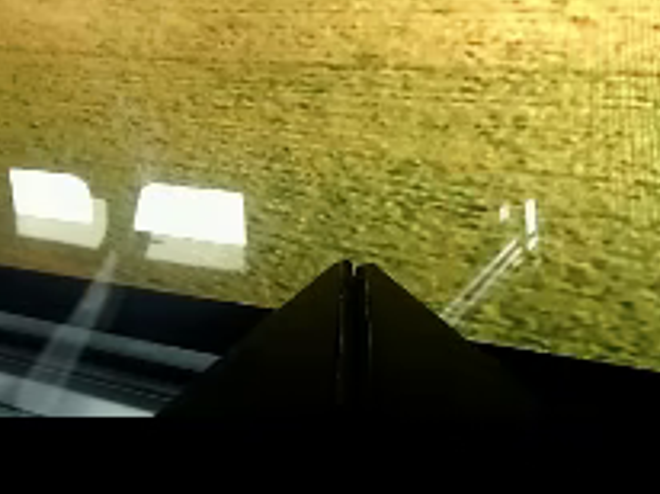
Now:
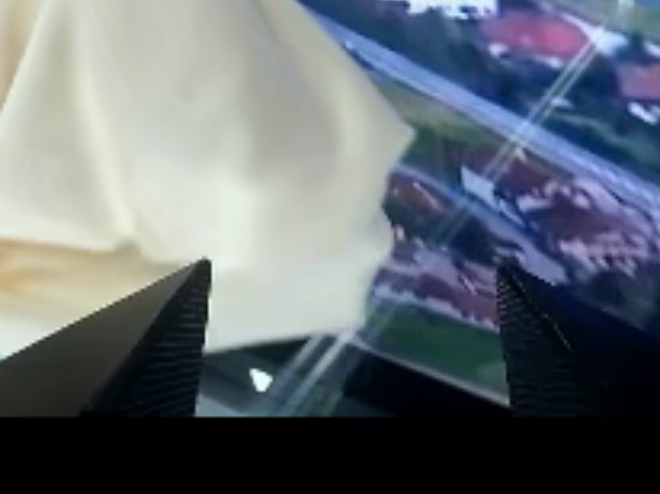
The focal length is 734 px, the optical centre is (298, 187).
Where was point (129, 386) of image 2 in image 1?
on the gripper
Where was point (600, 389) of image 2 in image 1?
on the gripper
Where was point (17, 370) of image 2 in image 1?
on the gripper
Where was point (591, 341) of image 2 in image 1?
on the gripper
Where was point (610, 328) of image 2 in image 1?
on the gripper
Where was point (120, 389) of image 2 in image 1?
on the gripper
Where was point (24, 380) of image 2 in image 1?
on the gripper
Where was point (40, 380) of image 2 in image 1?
on the gripper
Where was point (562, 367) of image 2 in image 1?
on the gripper
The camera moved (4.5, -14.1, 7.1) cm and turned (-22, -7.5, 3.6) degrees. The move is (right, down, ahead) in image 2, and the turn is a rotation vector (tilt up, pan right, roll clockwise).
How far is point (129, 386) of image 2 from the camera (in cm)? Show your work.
Same point in image 1: it moves with the camera, so can't triangulate
Estimated depth: about 13.2 cm
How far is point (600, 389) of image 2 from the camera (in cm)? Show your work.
Same point in image 1: it moves with the camera, so can't triangulate
Estimated depth: about 13.0 cm
